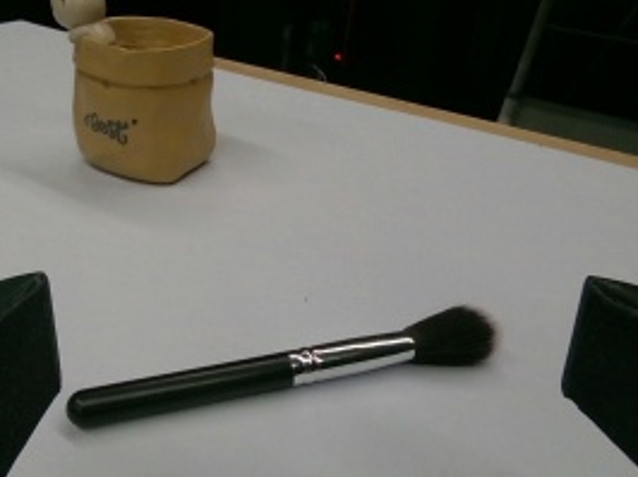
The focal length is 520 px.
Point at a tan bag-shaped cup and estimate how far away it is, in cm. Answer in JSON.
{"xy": [145, 75], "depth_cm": 26.7}
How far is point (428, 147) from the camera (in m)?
0.373
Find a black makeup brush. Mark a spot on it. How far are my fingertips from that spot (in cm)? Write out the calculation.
Where the fingertips would meet: pixel (303, 300), depth ≈ 11.2 cm
Black makeup brush: pixel (449, 339), depth ≈ 18.8 cm
Forward = object depth − fingertip depth = 18.8 − 11.2 = 7.6 cm
Right of the fingertips ≈ 5.9 cm
Down from the fingertips ≈ 1.8 cm
Total distance = √(forward² + right² + down²) = √(7.6² + 5.9² + 1.8²) = 9.8 cm
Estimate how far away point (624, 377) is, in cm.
7.7
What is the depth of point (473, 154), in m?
0.365
